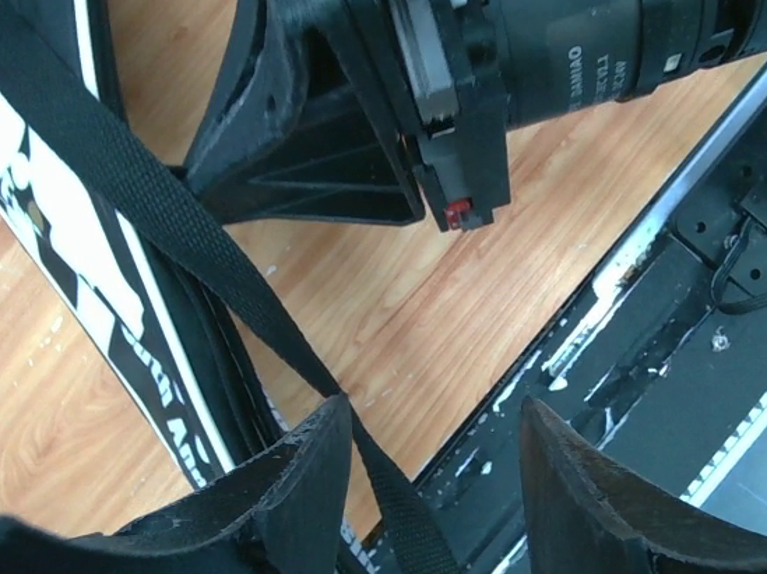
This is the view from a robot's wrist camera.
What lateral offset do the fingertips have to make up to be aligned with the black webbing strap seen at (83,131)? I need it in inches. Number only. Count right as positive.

-3.8

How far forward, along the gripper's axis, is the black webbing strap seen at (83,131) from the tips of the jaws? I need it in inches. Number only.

2.7

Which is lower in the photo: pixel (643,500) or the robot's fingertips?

pixel (643,500)

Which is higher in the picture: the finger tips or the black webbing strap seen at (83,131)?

the black webbing strap seen at (83,131)

